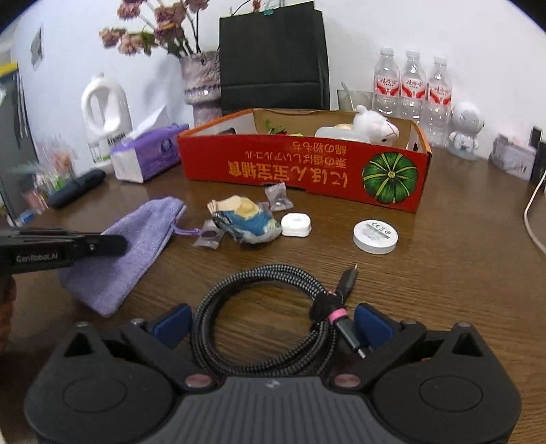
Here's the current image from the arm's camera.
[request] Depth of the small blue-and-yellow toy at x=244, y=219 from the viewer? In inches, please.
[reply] about 8.9 inches
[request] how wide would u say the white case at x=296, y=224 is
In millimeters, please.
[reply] about 27 millimeters
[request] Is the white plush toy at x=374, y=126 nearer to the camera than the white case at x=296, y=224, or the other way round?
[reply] the white case
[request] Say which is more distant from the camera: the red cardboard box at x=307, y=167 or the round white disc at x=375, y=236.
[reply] the red cardboard box
